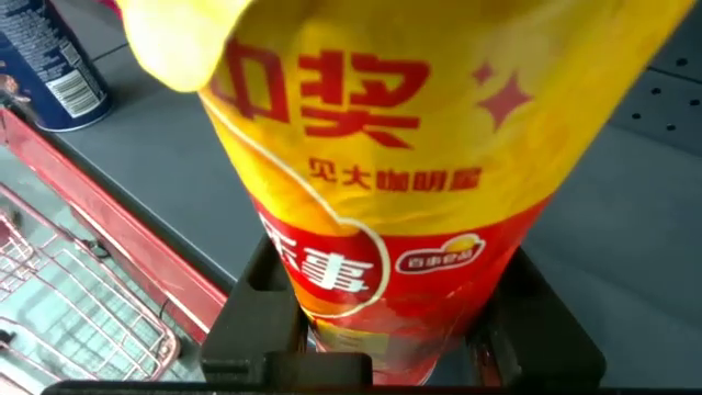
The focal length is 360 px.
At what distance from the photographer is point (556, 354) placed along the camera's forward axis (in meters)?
0.073

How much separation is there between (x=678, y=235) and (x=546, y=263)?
96 millimetres

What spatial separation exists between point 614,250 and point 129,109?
0.385 metres

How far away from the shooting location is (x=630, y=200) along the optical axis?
0.259 m

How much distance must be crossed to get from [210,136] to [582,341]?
285 millimetres

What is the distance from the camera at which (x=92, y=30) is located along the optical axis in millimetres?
405

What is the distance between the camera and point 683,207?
0.836 feet

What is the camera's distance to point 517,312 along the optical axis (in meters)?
0.081

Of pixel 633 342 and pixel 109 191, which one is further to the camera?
pixel 109 191

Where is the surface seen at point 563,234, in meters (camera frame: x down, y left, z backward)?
(0.025, -0.139, -0.241)

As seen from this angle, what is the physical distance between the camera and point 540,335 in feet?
0.250

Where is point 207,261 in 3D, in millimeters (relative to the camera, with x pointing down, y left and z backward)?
(40, 90, -225)

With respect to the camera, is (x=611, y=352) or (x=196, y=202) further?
(x=196, y=202)

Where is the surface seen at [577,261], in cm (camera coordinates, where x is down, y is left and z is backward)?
(4.1, -14.1, -22.9)

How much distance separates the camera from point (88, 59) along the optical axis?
28.9 cm

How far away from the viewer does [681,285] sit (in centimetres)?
22.0

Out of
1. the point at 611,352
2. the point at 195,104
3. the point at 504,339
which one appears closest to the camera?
the point at 504,339

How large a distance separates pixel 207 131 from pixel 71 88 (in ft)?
0.345

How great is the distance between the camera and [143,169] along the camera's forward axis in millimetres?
271

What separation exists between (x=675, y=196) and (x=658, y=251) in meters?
0.056

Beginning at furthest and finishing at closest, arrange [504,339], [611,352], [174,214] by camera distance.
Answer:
[174,214], [611,352], [504,339]

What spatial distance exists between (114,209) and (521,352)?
0.274 meters
